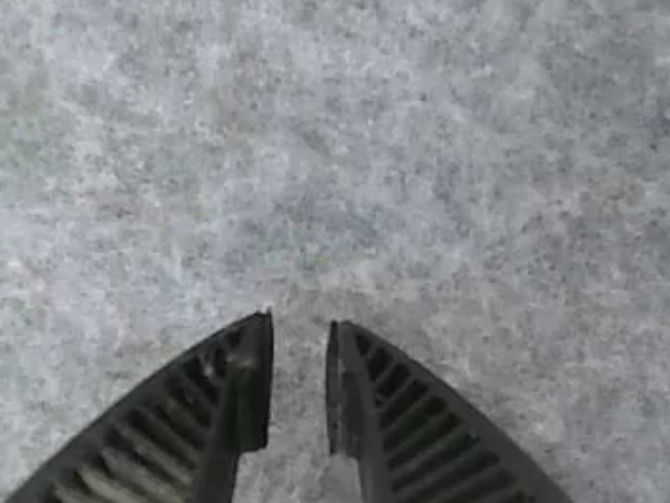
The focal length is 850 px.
(1) Tell me the distance from the viewpoint to point <8, 378>.
Solution: 0.137 m
(2) What's the depth of point <433, 42> in this frame?
Solution: 0.144 m
(3) What depth would a depth sensor at the camera report for point <521, 152>?
Solution: 0.143 m
(4) what depth is point <574, 327> at
Solution: 0.143 m
(5) Find the depth of point <541, 31>.
Solution: 0.145 m
(6) From the viewpoint of this shot, is point <335, 120> under 0.057 m away? Yes or no?
Solution: no
